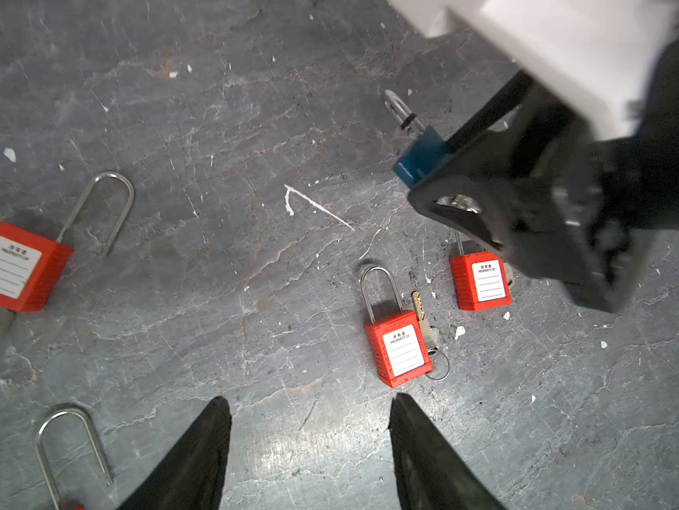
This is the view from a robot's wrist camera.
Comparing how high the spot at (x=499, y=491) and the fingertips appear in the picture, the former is lower.
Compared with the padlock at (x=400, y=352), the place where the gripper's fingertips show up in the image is lower.
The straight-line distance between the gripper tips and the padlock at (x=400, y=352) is 15 centimetres.
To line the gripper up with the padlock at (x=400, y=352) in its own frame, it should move 7 centimetres to the right and 8 centimetres down.
